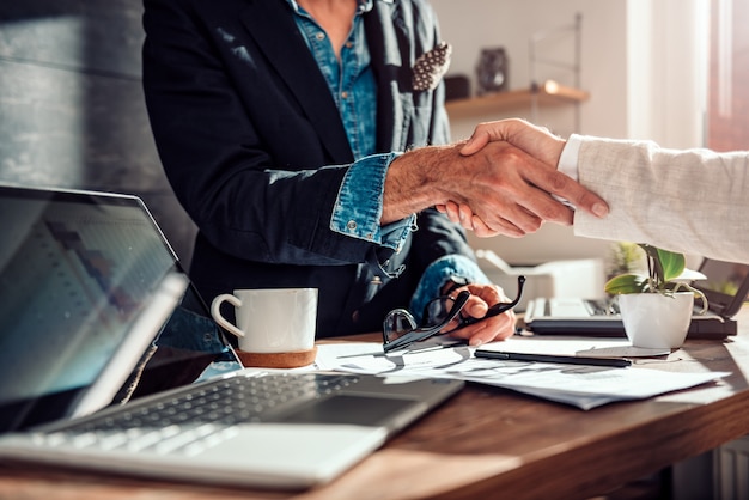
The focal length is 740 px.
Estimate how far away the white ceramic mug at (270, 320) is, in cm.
87.9
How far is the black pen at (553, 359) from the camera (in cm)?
83.0
